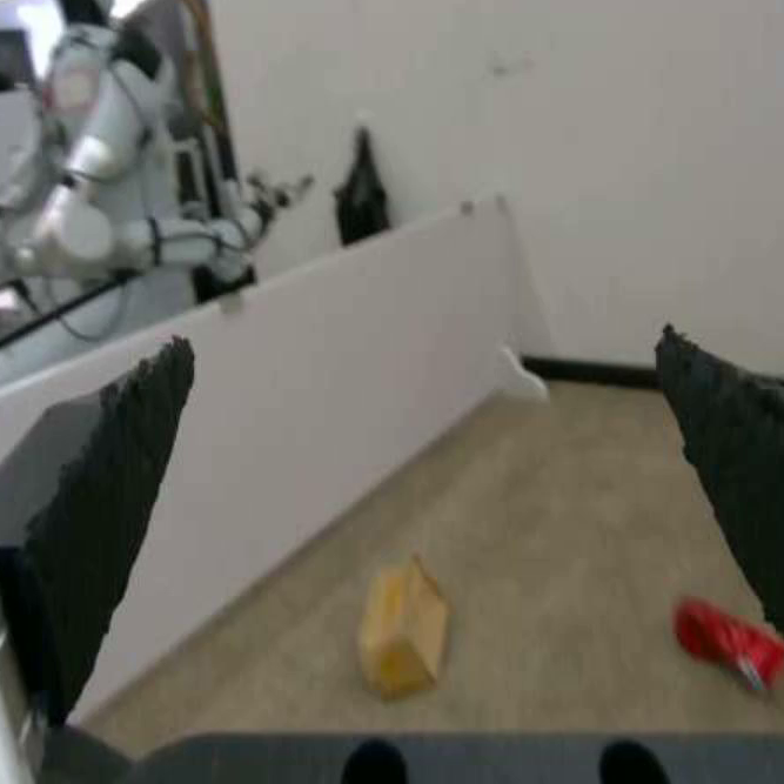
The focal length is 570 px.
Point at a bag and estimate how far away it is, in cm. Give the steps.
Position in the image: (403, 632)
Opposite edges: (361, 623), (447, 632)
Apparent span = √((447 - 361)² + (632 - 623)²) = 86 px
True span ≈ 13.1 cm
Depth = focal length · true span / apparent span = 570 · 13.1 / 86 = 86.8 cm
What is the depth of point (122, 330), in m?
1.220
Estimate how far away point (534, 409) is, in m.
1.445
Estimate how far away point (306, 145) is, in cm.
208.6
